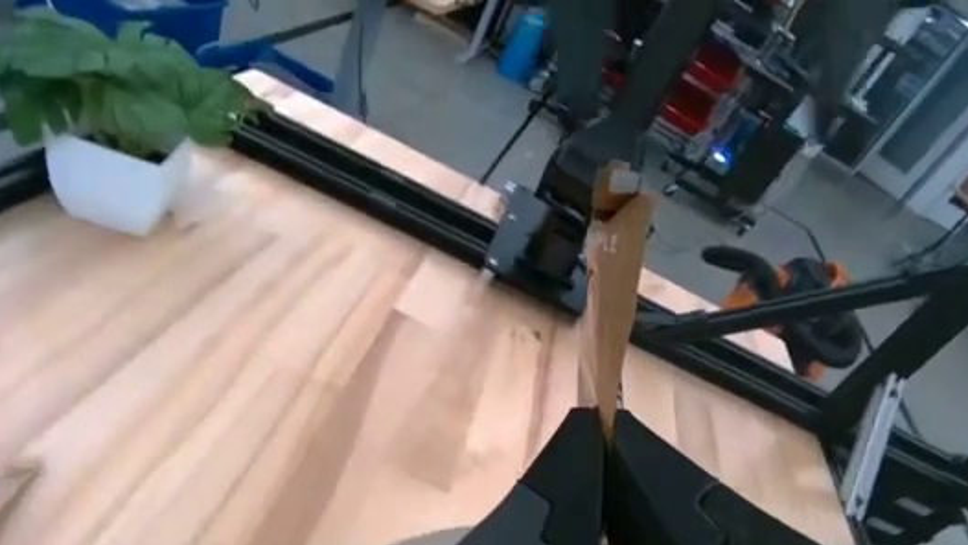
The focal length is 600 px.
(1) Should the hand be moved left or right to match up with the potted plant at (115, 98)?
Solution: left
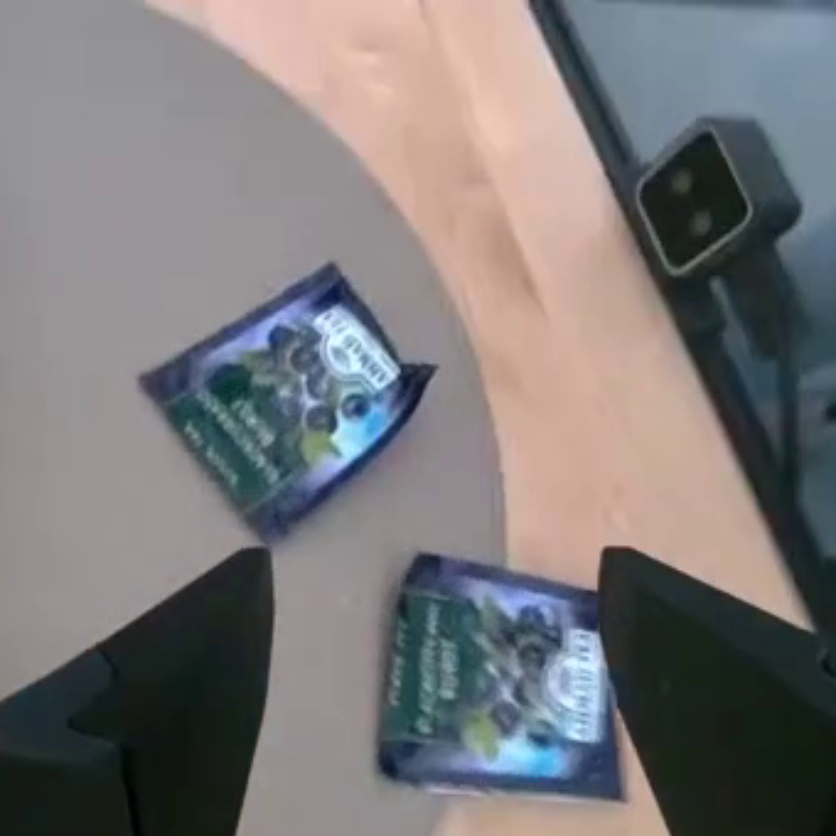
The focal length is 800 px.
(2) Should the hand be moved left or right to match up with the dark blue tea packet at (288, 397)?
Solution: left
